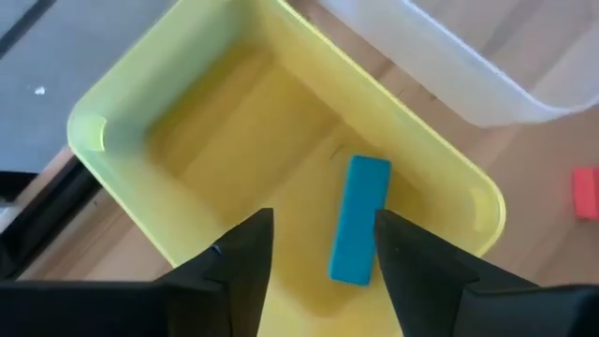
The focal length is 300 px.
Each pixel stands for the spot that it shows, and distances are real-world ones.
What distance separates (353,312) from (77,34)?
5.098 feet

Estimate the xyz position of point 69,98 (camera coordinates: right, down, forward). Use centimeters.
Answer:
(-93.1, -29.1, 120.2)

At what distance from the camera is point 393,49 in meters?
0.19

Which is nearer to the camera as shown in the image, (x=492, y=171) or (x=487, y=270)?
(x=487, y=270)

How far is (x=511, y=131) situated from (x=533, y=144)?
0.58 inches

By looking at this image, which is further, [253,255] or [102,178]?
[102,178]

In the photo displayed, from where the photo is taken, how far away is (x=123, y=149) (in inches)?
7.48

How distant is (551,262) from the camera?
177mm

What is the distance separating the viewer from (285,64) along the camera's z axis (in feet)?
0.68

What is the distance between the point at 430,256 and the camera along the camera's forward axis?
0.230 feet

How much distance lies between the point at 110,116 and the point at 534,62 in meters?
0.26

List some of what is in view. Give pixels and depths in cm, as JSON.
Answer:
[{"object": "yellow tray", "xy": [169, 140], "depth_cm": 21.1}]

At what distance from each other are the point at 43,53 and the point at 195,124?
1497 mm

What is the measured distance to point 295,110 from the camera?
20.6cm

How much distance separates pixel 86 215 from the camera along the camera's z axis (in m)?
0.21

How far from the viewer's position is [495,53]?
193mm

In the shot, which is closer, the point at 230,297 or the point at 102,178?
the point at 230,297

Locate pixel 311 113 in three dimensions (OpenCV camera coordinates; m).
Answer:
(0.006, -0.039, 0.204)
